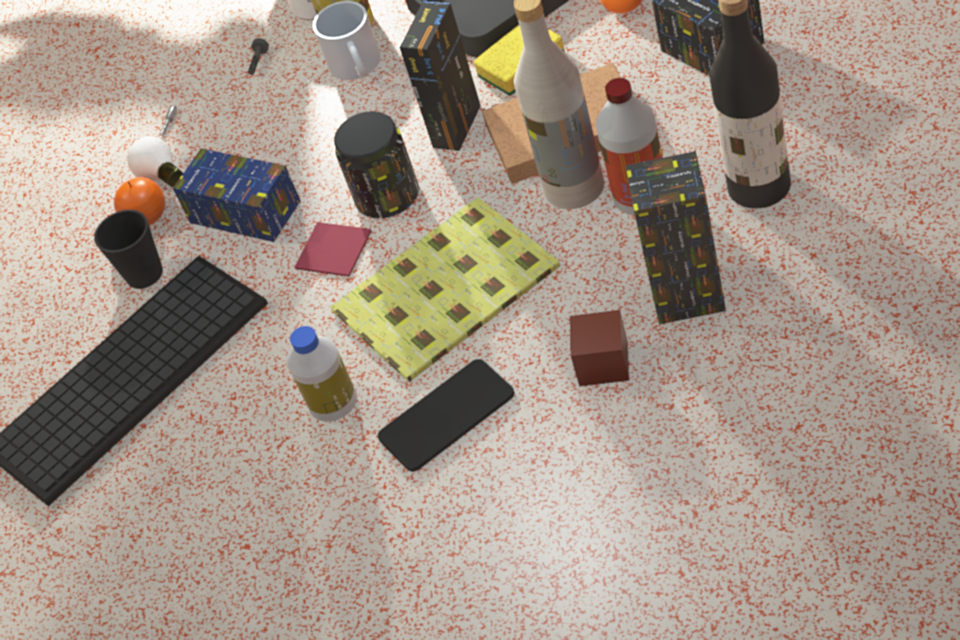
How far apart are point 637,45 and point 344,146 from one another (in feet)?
1.42

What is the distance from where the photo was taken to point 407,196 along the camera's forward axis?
88.65 inches

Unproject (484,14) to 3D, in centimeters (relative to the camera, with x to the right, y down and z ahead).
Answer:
(0.6, -41.5, 246.7)

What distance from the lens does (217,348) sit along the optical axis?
7.169ft

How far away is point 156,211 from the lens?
2.32 m

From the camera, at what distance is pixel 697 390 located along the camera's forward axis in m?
2.00

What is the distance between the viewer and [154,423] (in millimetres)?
2139

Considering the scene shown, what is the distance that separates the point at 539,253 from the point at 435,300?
136mm

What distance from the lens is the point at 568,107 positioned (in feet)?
6.85

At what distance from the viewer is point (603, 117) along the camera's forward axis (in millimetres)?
2093

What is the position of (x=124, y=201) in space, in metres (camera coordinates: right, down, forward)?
(-0.452, -0.151, 2.309)

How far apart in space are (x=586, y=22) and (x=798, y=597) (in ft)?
3.02

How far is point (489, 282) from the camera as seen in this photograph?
215.2 cm

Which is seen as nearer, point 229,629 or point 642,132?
point 229,629

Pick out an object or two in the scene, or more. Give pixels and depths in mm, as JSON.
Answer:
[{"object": "tile", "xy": [333, 249], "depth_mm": 2248}, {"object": "bottle", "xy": [320, 375], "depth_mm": 2021}]

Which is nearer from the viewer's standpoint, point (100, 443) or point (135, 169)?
point (100, 443)

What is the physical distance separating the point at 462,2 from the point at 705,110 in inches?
16.44

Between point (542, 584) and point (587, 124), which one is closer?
point (542, 584)
